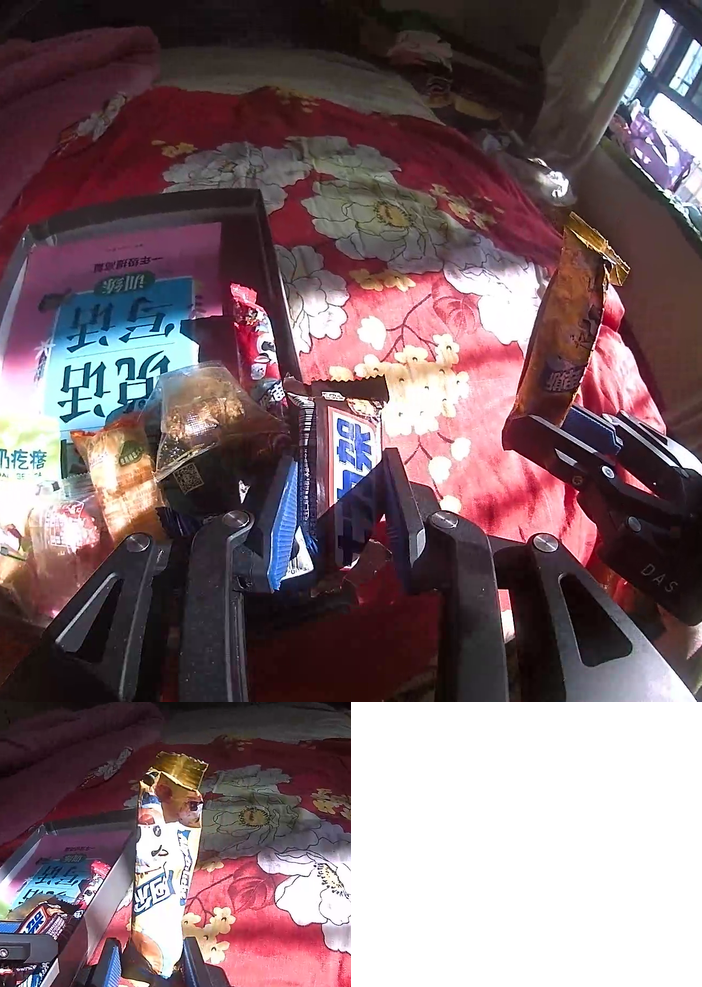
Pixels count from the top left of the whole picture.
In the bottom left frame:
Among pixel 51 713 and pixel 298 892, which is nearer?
pixel 298 892

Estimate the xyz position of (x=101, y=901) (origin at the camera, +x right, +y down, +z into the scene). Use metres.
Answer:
(-0.069, 0.053, 0.234)

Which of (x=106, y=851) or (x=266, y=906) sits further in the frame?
(x=106, y=851)

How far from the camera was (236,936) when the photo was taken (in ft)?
0.595

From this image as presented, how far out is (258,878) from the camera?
21.4 centimetres

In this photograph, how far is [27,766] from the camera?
2.416 ft

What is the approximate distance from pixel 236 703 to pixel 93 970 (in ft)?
6.527

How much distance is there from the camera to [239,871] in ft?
0.744

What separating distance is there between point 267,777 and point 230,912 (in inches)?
11.17

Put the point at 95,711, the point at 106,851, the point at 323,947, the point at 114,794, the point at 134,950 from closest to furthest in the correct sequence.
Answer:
1. the point at 134,950
2. the point at 323,947
3. the point at 106,851
4. the point at 114,794
5. the point at 95,711

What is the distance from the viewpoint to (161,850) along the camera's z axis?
9.7 centimetres

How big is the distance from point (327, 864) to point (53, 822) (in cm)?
41.4

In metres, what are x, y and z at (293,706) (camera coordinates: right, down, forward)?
(0.659, -0.779, 1.194)

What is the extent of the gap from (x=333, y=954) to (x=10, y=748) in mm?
959

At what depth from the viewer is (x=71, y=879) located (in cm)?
31.0

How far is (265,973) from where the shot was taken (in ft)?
0.507

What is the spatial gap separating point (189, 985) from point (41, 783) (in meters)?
0.626

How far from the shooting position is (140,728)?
2.979 ft

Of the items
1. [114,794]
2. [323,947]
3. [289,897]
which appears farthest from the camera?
[114,794]

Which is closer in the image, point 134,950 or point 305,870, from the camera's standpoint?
point 134,950

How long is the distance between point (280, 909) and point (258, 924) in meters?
0.021

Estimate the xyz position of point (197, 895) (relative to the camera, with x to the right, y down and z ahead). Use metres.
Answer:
(0.019, 0.044, 0.226)

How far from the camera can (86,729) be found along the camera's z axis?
2.728ft
